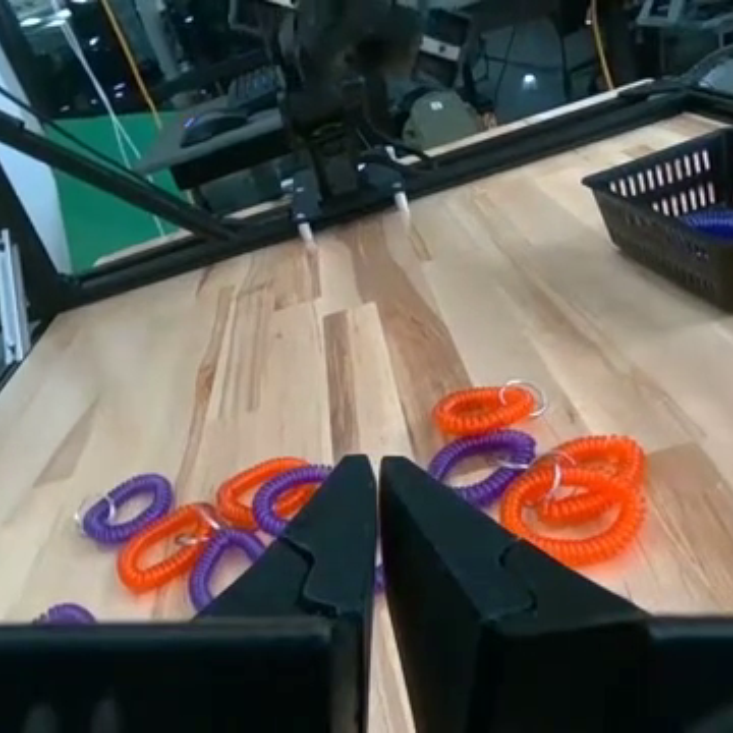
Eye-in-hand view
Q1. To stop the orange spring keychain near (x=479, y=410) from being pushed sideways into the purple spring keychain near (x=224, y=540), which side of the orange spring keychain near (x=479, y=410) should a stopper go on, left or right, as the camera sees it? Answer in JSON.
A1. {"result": "left"}

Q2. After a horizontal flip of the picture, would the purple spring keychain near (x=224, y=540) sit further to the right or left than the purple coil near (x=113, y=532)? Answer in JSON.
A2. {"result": "left"}

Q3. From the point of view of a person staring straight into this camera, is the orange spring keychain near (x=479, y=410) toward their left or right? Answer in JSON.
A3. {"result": "left"}

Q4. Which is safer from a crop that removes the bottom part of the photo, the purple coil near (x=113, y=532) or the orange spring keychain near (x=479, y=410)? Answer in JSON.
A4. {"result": "the orange spring keychain"}

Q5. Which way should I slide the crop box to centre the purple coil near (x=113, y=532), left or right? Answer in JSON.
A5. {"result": "left"}

